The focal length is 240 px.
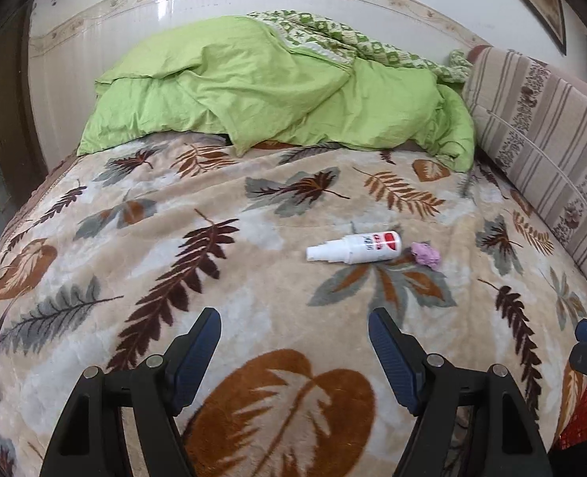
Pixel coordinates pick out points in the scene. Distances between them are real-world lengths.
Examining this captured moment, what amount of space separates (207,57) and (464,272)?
57.5 cm

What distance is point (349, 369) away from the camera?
158mm

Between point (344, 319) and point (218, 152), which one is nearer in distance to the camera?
point (344, 319)

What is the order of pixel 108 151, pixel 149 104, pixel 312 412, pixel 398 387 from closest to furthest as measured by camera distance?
pixel 398 387 < pixel 312 412 < pixel 149 104 < pixel 108 151

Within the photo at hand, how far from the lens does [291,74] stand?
434 millimetres

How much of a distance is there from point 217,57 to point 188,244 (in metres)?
0.41

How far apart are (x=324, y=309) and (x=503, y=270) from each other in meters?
0.27

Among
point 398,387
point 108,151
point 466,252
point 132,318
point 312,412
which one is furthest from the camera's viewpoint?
point 108,151

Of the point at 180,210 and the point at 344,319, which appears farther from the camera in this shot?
the point at 180,210

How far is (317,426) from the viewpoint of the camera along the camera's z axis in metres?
0.12

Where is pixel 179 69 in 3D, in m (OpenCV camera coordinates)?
(-0.230, -0.344, 0.362)

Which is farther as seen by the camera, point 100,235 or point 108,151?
point 108,151

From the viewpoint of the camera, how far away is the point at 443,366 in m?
0.07

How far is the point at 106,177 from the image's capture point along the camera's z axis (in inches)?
13.96

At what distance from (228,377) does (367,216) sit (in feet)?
0.82

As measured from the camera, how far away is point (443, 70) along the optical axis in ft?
1.73

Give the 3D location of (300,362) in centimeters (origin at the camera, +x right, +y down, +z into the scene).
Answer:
(0.5, 9.0, 16.1)

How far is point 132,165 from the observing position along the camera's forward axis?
1.247ft

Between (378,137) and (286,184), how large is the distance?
0.31 m

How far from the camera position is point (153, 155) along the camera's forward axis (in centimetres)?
40.5

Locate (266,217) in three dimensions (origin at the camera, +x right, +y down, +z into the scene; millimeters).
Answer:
(-30, -24, 275)

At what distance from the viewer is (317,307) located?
0.661 ft

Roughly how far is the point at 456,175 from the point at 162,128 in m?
0.67
